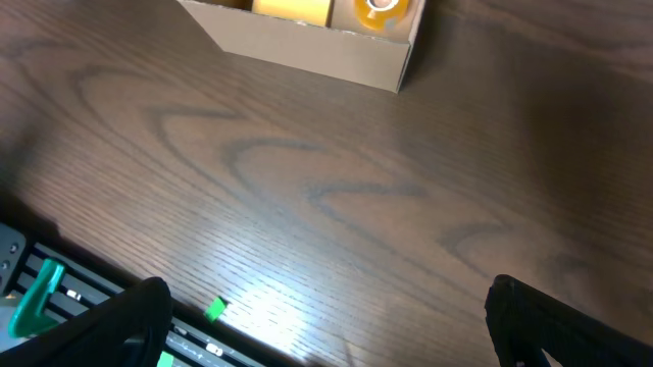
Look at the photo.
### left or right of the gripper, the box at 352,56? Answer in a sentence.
The lateral correction needed for the box at 352,56 is to the right.

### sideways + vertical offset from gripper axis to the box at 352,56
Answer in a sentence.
It's 23 mm to the right and 52 mm up in the gripper's frame.

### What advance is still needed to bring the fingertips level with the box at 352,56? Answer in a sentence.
Along where the gripper points, the separation between its tips and the box at 352,56 is 226 mm.

